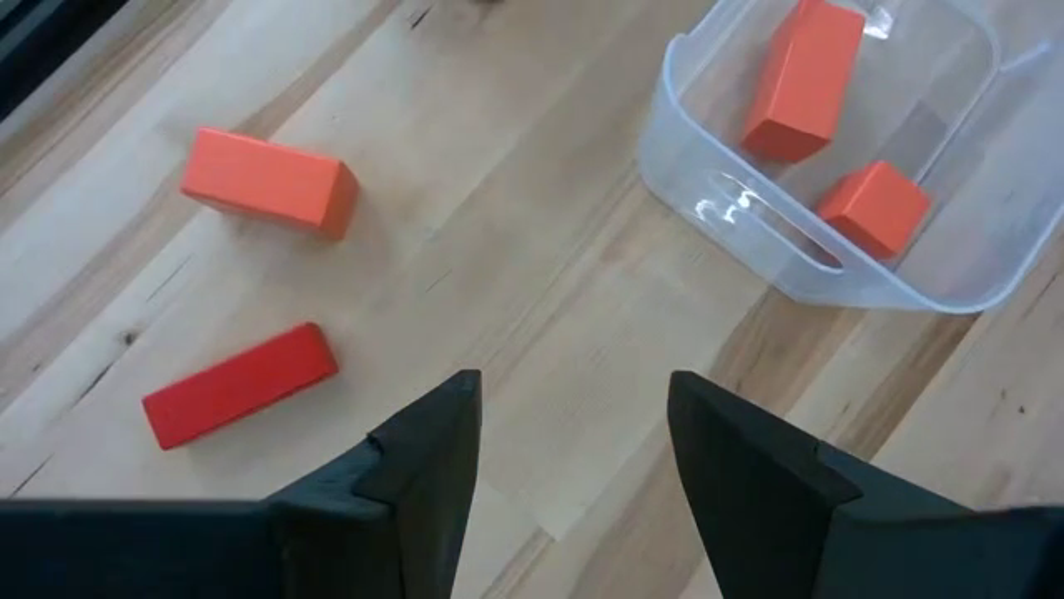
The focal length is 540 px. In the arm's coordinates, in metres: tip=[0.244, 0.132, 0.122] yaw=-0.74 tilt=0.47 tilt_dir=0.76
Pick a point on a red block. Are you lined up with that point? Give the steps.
Red block: pixel (226, 391)
Spot straight below the gripper: (548, 383)
Gap right in the picture: about -0.136 m
Gap up in the picture: about -0.002 m
Picture right, in the arm's axes = (cos(yaw), sin(yaw)) = (cos(-0.74), sin(-0.74)) = (0.738, -0.674)
Picture up, in the arm's axes = (-sin(yaw), cos(yaw)) = (0.674, 0.738)
Move = gap right * picture right + gap up * picture up = -0.136 * (0.738, -0.674) + (-0.002) * (0.674, 0.738) = (-0.102, 0.090) m
Goal = tip + move = (0.244, 0.132) + (-0.102, 0.090) = (0.142, 0.222) m
Distance to move = sqrt((-0.102)^2 + 0.090^2) = 0.136 m
Lined up (within 0.02 m)? 0.136 >= 0.02, so no
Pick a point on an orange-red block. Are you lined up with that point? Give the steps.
Orange-red block: pixel (873, 207)
Spot straight below the gripper: (548, 383)
Gap right in the picture: about 0.136 m
Gap up in the picture: about 0.074 m
Picture right, in the arm's axes = (cos(yaw), sin(yaw)) = (cos(-0.74), sin(-0.74)) = (0.738, -0.674)
Picture up, in the arm's axes = (-sin(yaw), cos(yaw)) = (0.674, 0.738)
Move = gap right * picture right + gap up * picture up = 0.136 * (0.738, -0.674) + 0.074 * (0.674, 0.738) = (0.150, -0.037) m
Goal = tip + move = (0.244, 0.132) + (0.150, -0.037) = (0.394, 0.095) m
Distance to move = sqrt(0.150^2 + (-0.037)^2) = 0.154 m
Lined up (within 0.02 m)? 0.154 >= 0.02, so no
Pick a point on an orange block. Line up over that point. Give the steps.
Orange block: pixel (253, 177)
Spot straight below the gripper: (548, 383)
Gap right in the picture: about -0.122 m
Gap up in the picture: about 0.085 m
Picture right, in the arm's axes = (cos(yaw), sin(yaw)) = (cos(-0.74), sin(-0.74)) = (0.738, -0.674)
Picture up, in the arm's axes = (-sin(yaw), cos(yaw)) = (0.674, 0.738)
Move = gap right * picture right + gap up * picture up = -0.122 * (0.738, -0.674) + 0.085 * (0.674, 0.738) = (-0.033, 0.145) m
Goal = tip + move = (0.244, 0.132) + (-0.033, 0.145) = (0.211, 0.277) m
Distance to move = sqrt((-0.033)^2 + 0.145^2) = 0.149 m
Already lined up (within 0.02 m)? 0.149 >= 0.02, so no
